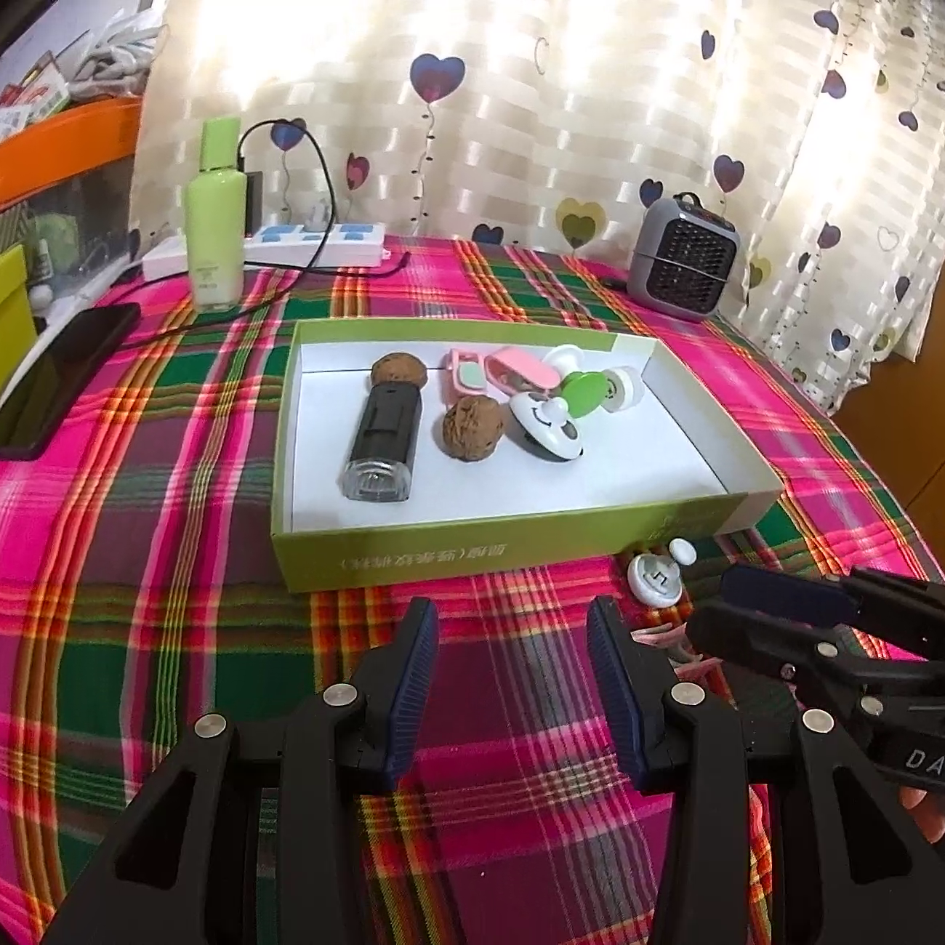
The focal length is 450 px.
**Question:** Is the black lighter more than 1.3 cm in width? (yes/no)
**Answer:** yes

**Question:** Need the farther of the shallow box at 666,467 and the black lighter from the camera.
**Answer:** the shallow box

**Question:** the depth at the plaid cloth?
**Answer:** 14.6 cm

